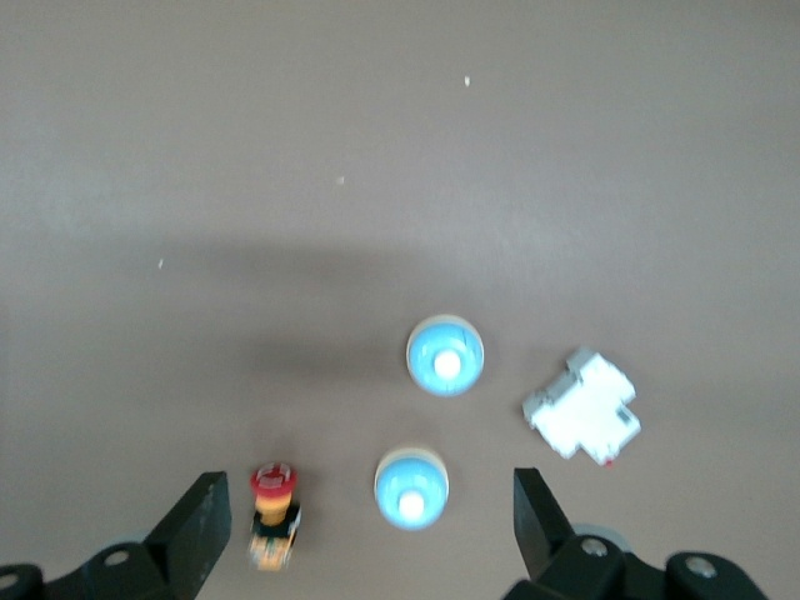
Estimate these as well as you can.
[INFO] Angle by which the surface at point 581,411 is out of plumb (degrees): 88
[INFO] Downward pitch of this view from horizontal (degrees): 84
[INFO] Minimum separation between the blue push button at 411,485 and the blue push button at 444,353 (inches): 2.2
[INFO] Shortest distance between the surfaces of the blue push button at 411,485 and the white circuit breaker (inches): 3.1
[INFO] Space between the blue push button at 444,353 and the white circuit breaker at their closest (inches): 1.9
